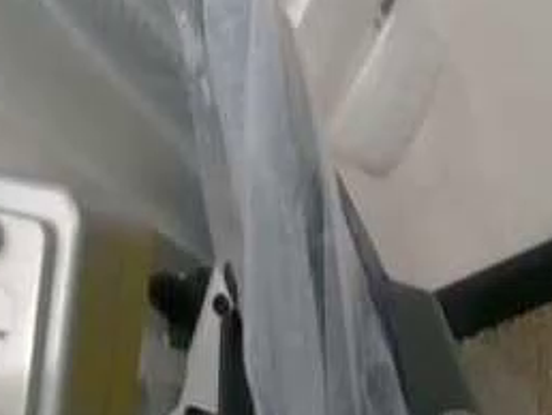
How much more distant from the viewpoint is the point at (x=439, y=234) than the point at (x=381, y=39) (metres)? Digits only. 0.157
what depth is the point at (x=510, y=210) at
Give it in metres. Digits only. 0.544
Distance of the point at (x=473, y=86) from the lens (metres)? Digits only. 0.481
From the camera, how far is the point at (x=506, y=172) (metres)? Digits only. 0.523
